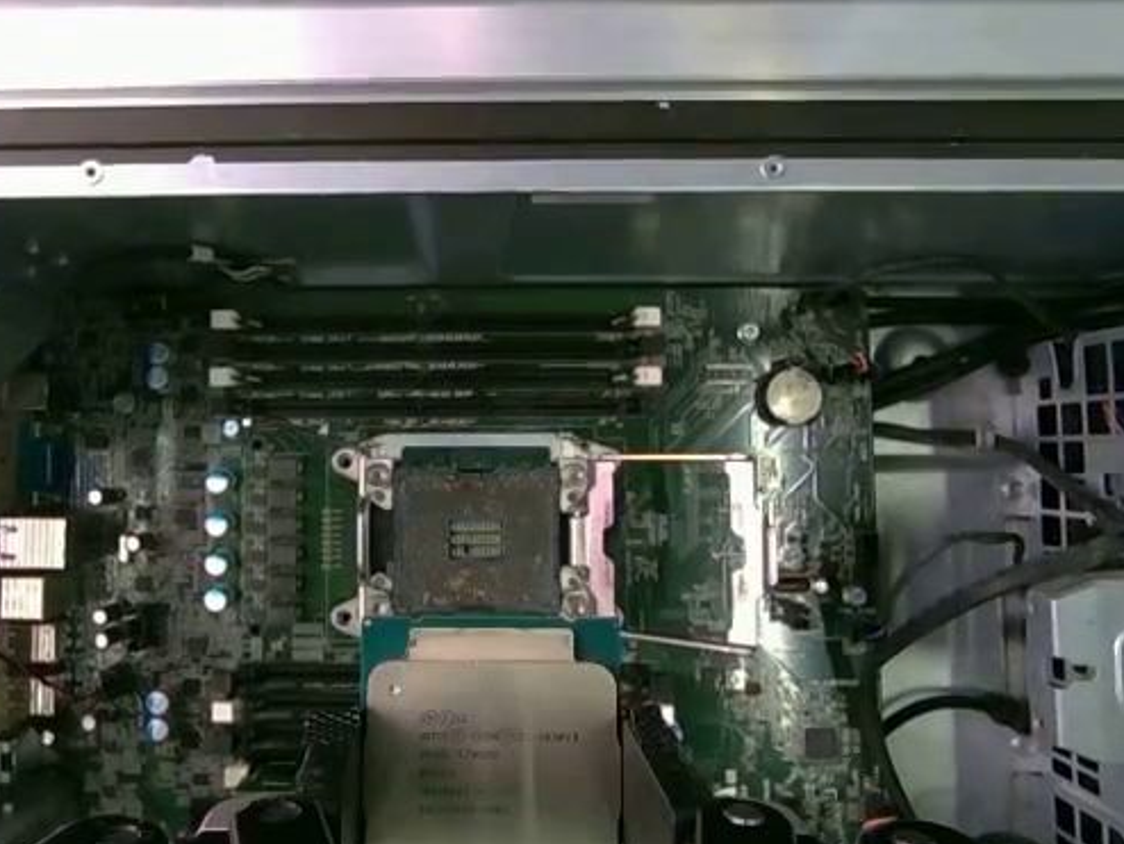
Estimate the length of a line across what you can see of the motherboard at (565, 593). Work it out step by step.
True size: about 28.6 cm
Edges: (70, 582), (873, 600)
Size in pixels = sqrt((873 - 70)^2 + (600 - 582)^2) = 803 px
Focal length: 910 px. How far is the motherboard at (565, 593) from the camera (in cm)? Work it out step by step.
Depth = focal length * true size / size in pixels = 910 * 28.6 / 803 = 32.4 cm
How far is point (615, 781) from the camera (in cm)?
14.9
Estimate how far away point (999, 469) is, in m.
0.33
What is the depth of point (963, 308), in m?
0.34
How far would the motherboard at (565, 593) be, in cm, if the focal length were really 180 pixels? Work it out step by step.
Depth = focal length * true size / size in pixels = 180 * 28.6 / 803 = 6.4 cm
